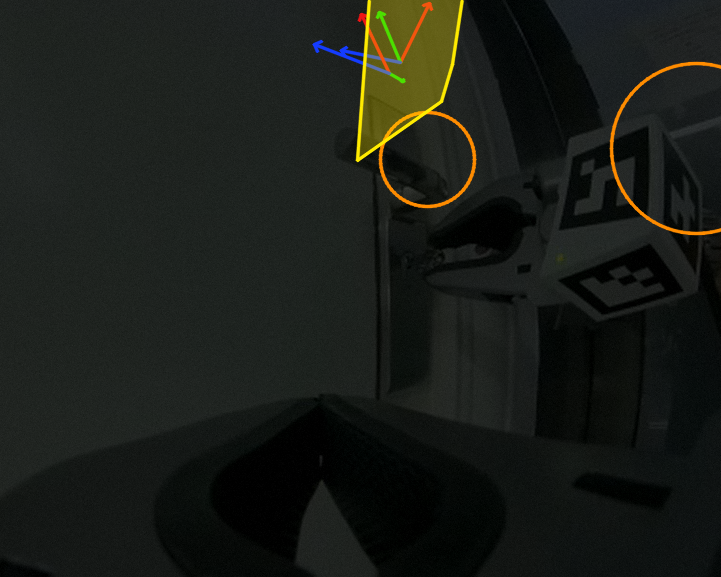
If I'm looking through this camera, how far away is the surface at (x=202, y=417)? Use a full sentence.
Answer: The camera sees the surface at (x=202, y=417) at a depth of 0.169 m.
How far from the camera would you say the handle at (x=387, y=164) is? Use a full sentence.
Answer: The camera is separated from the handle at (x=387, y=164) by 0.204 m.
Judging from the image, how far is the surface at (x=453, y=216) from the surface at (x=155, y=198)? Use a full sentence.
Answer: The actual distance between the surface at (x=453, y=216) and the surface at (x=155, y=198) is close to 0.244 m.
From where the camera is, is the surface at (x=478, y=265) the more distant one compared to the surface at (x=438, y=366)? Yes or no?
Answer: No.
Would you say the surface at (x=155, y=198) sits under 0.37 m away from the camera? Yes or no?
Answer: Yes.
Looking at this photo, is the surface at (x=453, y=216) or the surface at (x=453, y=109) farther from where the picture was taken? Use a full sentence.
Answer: When the surface at (x=453, y=216) and the surface at (x=453, y=109) are compared by camera distance, the farther is the surface at (x=453, y=109).
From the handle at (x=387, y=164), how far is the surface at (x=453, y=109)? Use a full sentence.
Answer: The segment joining the handle at (x=387, y=164) and the surface at (x=453, y=109) has a length of 0.239 m.
